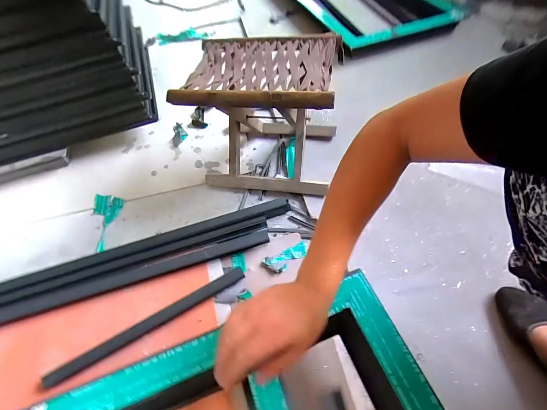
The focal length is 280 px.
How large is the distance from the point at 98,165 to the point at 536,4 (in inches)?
67.99

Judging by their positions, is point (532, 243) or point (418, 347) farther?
point (418, 347)

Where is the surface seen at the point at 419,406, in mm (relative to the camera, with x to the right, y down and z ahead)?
(176, 243, 341)

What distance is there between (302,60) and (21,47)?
2.128 ft

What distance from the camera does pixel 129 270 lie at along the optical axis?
0.60 meters

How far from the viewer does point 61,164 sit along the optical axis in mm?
825

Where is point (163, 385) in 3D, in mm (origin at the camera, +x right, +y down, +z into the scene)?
(-146, 241, 376)

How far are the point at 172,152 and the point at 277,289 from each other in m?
0.65

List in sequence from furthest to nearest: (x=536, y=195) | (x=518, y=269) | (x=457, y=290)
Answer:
(x=457, y=290), (x=518, y=269), (x=536, y=195)

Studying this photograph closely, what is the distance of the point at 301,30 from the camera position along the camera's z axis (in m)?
1.41

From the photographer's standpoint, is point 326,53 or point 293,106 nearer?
point 293,106

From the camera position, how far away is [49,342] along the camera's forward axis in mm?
541

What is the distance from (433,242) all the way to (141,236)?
675mm

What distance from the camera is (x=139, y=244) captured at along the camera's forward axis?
640mm

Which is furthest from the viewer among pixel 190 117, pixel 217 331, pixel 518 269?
pixel 190 117

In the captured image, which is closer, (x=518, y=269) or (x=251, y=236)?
(x=518, y=269)

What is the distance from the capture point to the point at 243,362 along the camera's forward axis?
289 millimetres

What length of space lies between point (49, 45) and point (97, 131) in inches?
9.05

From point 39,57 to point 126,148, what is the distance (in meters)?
0.29

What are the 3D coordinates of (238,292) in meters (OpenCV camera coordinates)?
(-0.070, 0.177, 0.569)

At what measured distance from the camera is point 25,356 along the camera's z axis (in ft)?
1.74

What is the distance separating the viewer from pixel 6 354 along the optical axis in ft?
1.75

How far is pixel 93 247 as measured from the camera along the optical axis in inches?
27.04
